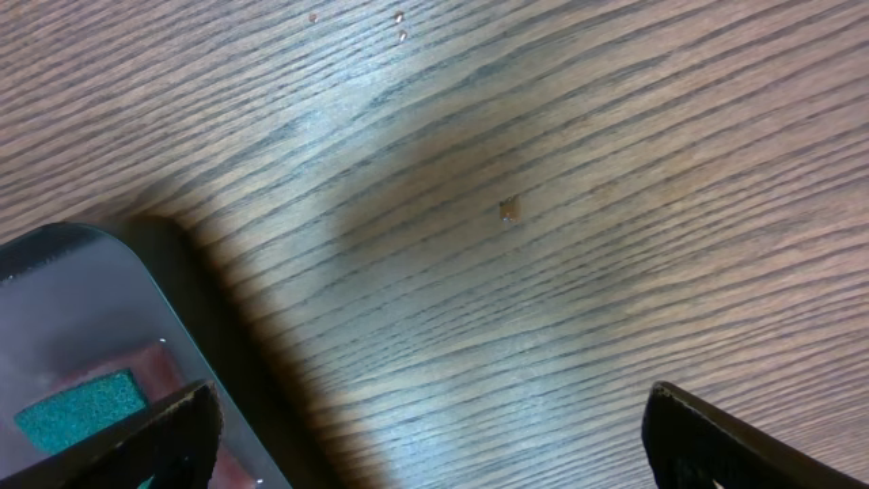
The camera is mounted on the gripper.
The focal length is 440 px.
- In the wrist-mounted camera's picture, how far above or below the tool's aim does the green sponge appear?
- 65 millimeters down
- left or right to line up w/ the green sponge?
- left
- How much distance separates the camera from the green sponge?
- approx. 178 millimeters
